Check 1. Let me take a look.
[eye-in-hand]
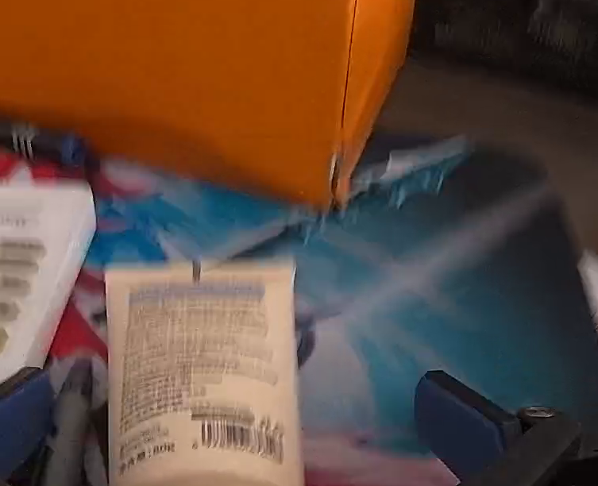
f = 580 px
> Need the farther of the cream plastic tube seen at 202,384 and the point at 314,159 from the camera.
the point at 314,159
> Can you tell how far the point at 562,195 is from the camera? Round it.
27 cm
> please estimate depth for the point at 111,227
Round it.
22 cm
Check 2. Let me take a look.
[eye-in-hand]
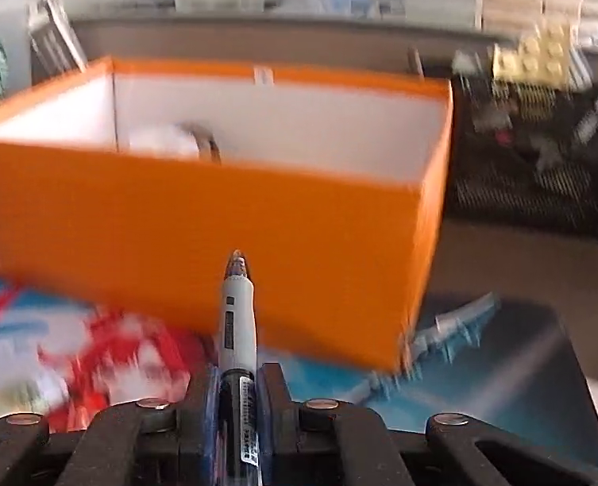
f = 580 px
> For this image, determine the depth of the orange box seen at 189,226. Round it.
29 cm
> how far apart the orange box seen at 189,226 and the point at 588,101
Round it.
36 cm
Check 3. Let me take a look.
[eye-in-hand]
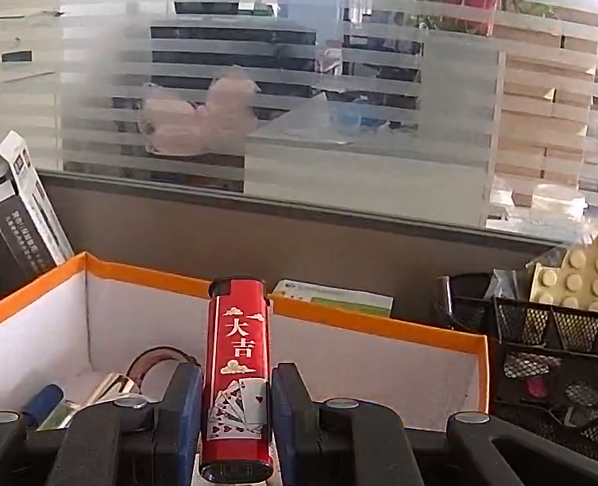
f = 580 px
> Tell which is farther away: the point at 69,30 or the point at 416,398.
the point at 69,30
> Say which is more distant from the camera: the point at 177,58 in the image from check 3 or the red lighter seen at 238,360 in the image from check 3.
the point at 177,58 in the image from check 3
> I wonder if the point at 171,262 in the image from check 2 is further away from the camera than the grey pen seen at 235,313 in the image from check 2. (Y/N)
Y
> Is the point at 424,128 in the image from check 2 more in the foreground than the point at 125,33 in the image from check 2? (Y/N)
Y
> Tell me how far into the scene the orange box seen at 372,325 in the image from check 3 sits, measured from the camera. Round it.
37 cm
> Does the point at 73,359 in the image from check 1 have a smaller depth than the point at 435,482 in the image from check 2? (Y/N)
N
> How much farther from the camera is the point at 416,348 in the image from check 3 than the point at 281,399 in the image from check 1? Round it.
23 cm
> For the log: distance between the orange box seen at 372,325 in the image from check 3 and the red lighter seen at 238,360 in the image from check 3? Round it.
23 cm
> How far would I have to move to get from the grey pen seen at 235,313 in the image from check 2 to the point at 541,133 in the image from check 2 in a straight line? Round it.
37 cm
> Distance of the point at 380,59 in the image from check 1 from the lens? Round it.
26 cm
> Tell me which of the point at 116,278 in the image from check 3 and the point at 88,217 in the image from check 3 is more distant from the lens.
the point at 88,217 in the image from check 3
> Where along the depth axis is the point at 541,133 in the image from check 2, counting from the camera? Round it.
43 cm
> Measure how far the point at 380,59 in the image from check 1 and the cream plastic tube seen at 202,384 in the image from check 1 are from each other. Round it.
19 cm
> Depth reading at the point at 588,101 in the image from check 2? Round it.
46 cm
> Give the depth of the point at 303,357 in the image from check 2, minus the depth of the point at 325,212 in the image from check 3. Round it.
-15 cm
